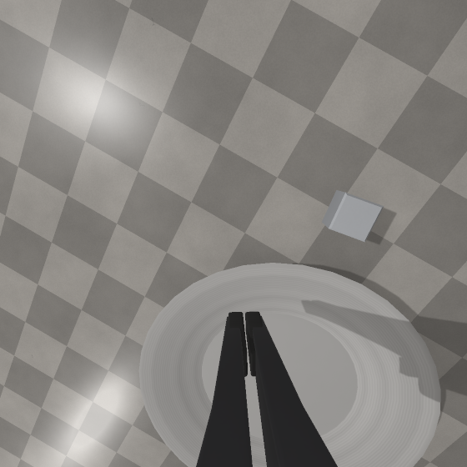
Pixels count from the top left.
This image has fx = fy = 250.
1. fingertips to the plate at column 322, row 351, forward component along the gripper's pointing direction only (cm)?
5.4
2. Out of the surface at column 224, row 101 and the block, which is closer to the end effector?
block
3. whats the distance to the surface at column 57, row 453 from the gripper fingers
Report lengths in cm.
28.7
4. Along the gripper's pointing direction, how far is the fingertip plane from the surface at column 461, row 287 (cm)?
3.9
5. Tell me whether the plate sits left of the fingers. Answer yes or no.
no
